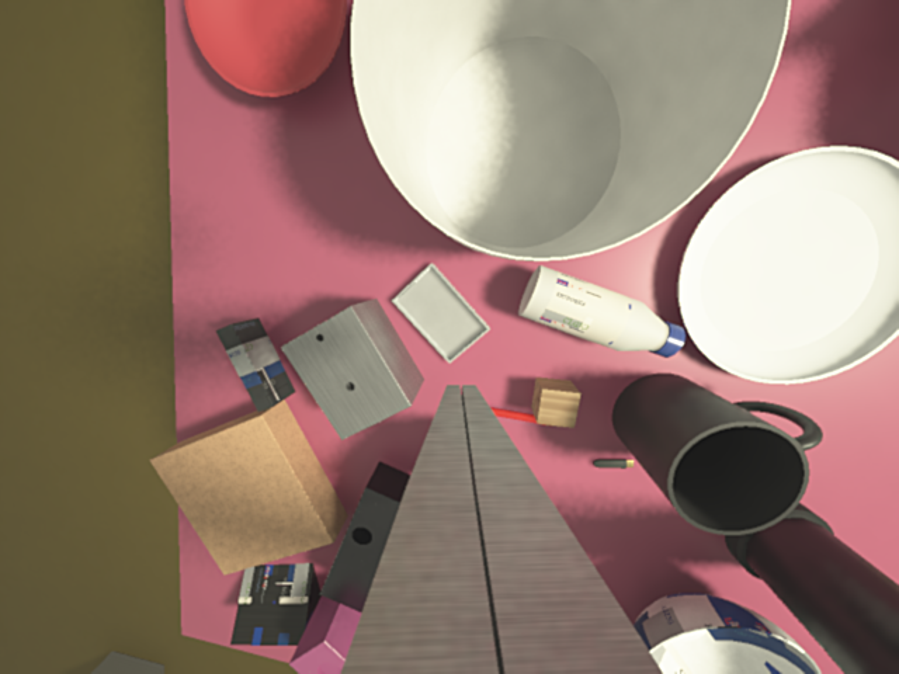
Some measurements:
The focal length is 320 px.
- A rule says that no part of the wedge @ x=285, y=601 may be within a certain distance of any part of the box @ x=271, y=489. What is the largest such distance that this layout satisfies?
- ~2.9cm
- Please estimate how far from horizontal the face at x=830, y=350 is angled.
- ~24 deg
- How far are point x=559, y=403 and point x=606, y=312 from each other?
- ~9.3cm
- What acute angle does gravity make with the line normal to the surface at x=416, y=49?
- ~84 deg
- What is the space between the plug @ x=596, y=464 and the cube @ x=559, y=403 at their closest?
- ~6.3cm
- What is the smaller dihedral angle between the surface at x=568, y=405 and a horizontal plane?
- ~0 deg
